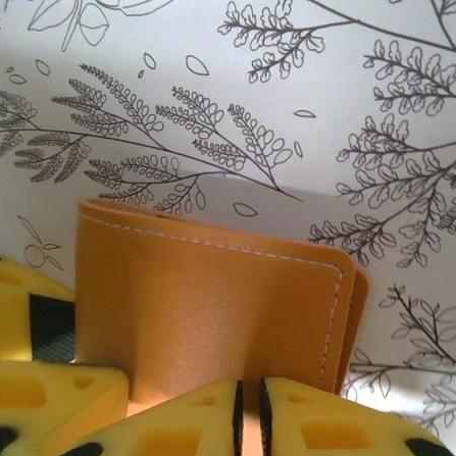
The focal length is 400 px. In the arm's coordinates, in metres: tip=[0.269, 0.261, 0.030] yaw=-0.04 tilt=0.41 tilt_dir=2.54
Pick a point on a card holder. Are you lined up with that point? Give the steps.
Card holder: at (188, 303)
Going straight down, the gripper lands at: (255, 390)
Gap right in the image: about -0.016 m
Gap up in the image: about 0.020 m
Image right, in the arm's axes = (cos(yaw), sin(yaw)) = (cos(-0.04), sin(-0.04)) = (0.999, -0.040)
Image up, in the arm's axes = (-sin(yaw), cos(yaw)) = (0.040, 0.999)
Move = gap right * image right + gap up * image up = -0.016 * (0.999, -0.040) + 0.020 * (0.040, 0.999) = (-0.015, 0.021) m
Goal = tip + move = (0.269, 0.261) + (-0.015, 0.021) = (0.254, 0.282) m
Length of the move = sqrt((-0.015)^2 + 0.021^2) = 0.026 m
Lined up (within 0.02 m)? 0.026 >= 0.02, so no
